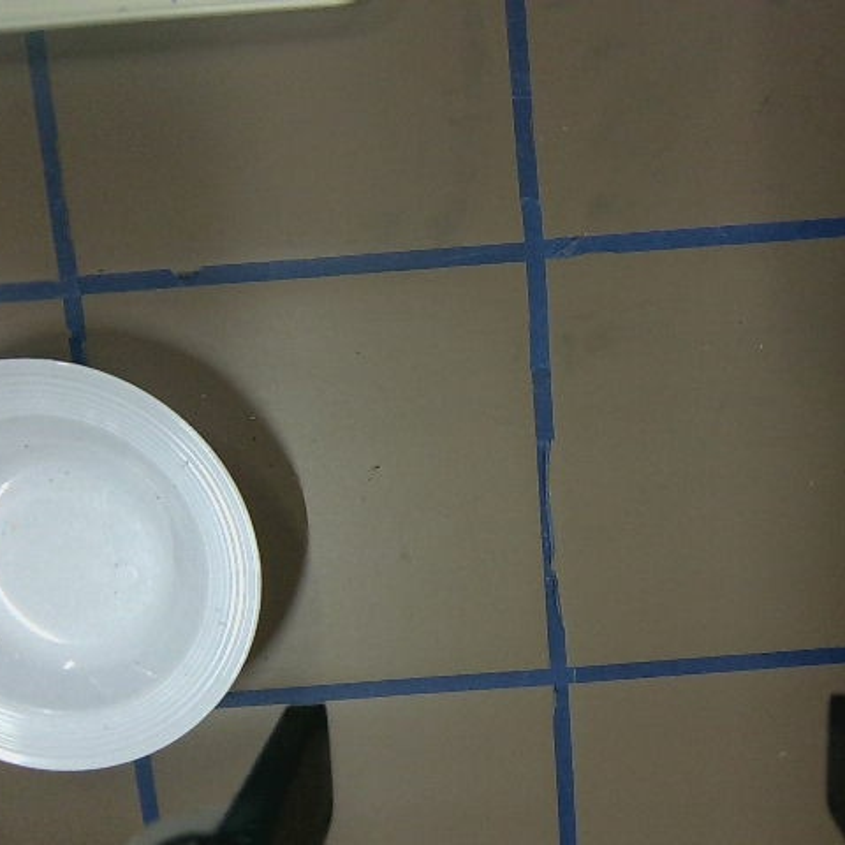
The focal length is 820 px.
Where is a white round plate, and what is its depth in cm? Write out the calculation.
Position in the image: (69, 564)
Edges: (103, 374), (103, 766)
Size in pixels = 766 − 374 = 392 px
Real size ≈ 21.3 cm
Distance from the camera = focal length × real size / size in pixels = 820 × 21.3 / 392 = 44.6 cm
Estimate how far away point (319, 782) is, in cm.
13.9
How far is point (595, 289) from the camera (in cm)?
43.6
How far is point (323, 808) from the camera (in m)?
0.142
